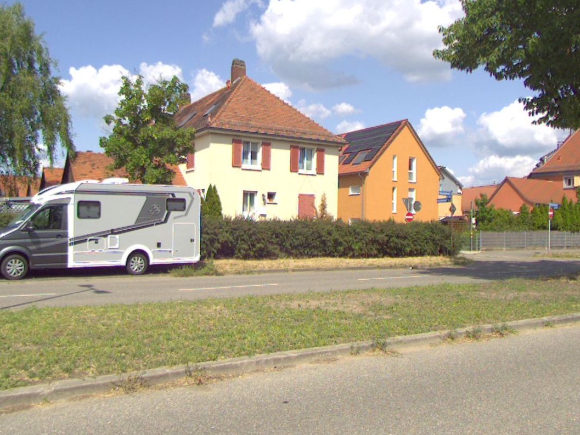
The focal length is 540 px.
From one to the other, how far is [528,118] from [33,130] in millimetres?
23839

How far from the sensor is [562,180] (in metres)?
51.4

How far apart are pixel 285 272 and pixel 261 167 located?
14.2 meters

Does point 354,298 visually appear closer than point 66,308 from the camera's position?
No

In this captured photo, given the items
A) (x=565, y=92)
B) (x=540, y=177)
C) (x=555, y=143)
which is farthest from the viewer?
(x=555, y=143)

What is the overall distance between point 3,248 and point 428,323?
12.6 meters

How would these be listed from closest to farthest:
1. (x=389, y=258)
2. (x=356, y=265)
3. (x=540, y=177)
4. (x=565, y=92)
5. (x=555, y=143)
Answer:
(x=565, y=92) < (x=356, y=265) < (x=389, y=258) < (x=540, y=177) < (x=555, y=143)

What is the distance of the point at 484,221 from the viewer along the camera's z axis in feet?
121

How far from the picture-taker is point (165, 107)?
65.8 ft

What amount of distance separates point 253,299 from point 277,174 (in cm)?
2272

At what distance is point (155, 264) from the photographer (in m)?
18.4

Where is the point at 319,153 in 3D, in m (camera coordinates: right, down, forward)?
(1.69, -3.71, 32.69)

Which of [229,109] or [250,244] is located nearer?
[250,244]

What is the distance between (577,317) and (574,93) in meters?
8.84

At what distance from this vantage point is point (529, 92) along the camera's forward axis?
52.8 ft

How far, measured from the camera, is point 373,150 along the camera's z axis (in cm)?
4989

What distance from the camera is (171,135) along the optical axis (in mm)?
19050

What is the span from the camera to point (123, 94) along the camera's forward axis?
66.7 feet

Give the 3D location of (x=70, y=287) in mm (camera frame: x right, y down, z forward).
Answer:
(-5081, 1551, 12062)

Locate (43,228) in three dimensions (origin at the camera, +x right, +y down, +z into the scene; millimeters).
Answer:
(-7233, 314, 15194)

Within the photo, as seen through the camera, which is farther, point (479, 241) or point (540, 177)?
point (540, 177)

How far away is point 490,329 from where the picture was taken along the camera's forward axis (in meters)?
7.48

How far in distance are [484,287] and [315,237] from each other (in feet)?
41.2
